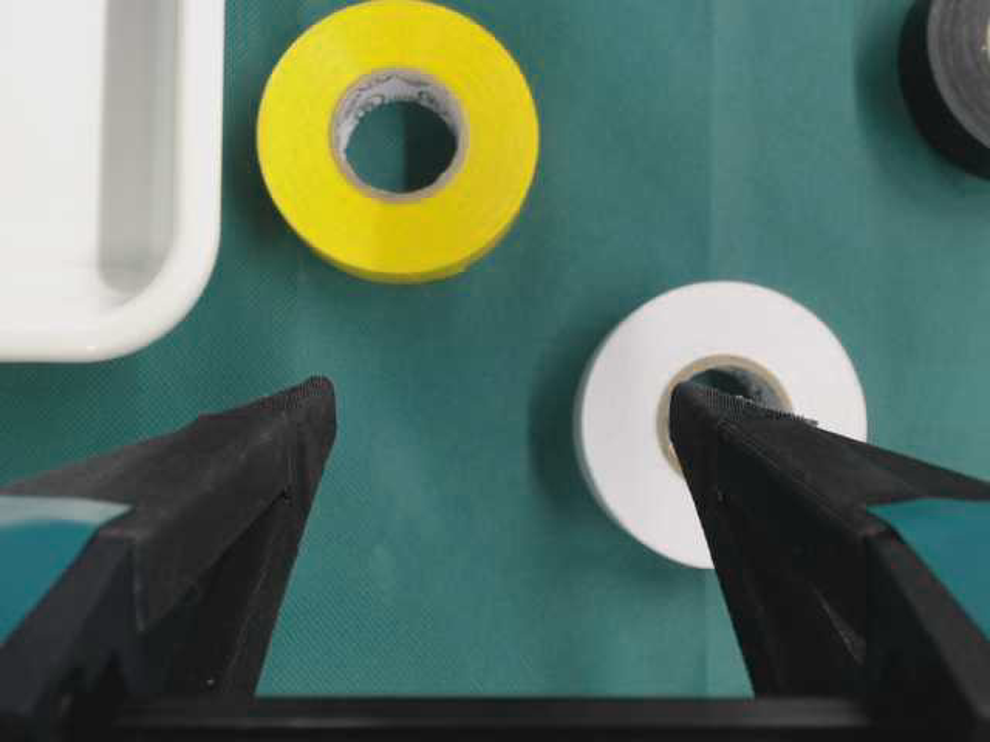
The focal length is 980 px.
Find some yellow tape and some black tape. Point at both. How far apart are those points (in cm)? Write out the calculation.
Yellow tape: pixel (379, 53), depth ≈ 25.9 cm
Black tape: pixel (944, 39), depth ≈ 26.8 cm
Offset across the image ≈ 15.4 cm
Depth offset = 26.8 - 25.9 = 0.9 cm
Total distance = sqrt(offset across the image^2 + depth offset^2) = sqrt(15.4^2 + 0.9^2) = 15.4 cm
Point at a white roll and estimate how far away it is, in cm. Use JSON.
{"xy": [744, 331], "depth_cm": 25.9}
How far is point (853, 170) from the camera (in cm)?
28.2
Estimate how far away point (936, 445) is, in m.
0.28
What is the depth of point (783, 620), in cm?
12.6
